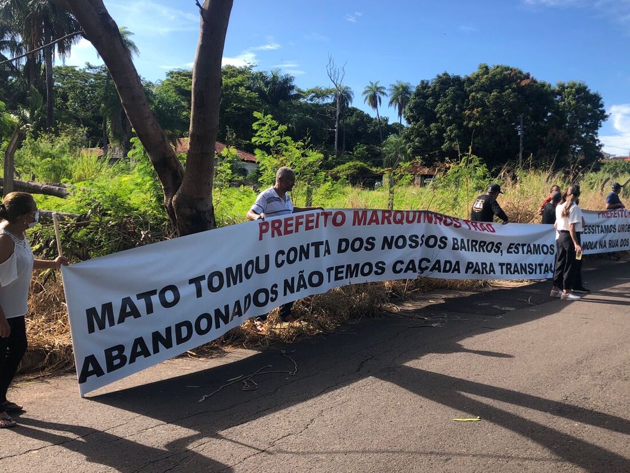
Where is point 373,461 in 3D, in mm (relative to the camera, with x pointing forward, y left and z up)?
(3376, -387, -1483)

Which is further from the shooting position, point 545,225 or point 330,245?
point 545,225

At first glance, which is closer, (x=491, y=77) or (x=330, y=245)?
(x=330, y=245)

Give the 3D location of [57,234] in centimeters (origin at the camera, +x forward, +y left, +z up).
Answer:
(444, 212, 1)

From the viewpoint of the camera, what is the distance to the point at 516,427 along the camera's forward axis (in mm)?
3813

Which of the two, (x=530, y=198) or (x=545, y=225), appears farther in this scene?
(x=530, y=198)

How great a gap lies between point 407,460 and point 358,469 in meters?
0.35

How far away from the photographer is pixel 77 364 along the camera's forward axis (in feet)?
14.6

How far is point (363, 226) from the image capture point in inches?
292

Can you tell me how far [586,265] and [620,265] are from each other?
0.86 metres

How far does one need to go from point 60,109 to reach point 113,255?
50.7 meters

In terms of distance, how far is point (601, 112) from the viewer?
50667 mm

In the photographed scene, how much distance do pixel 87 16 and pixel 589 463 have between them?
5945 millimetres

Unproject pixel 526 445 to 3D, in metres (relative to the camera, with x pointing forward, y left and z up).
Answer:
(3.53, -1.49, -1.46)

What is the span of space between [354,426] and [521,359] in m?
2.42

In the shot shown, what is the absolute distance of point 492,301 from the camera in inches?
330

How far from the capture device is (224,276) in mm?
5571

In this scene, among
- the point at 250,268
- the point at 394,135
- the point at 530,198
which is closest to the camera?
the point at 250,268

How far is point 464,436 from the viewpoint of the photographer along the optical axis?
3.69 metres

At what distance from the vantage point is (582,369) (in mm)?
5037

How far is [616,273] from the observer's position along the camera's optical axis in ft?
37.0

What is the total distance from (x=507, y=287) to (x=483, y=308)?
214 cm

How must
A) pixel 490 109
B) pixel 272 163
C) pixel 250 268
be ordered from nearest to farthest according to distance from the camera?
pixel 250 268, pixel 272 163, pixel 490 109
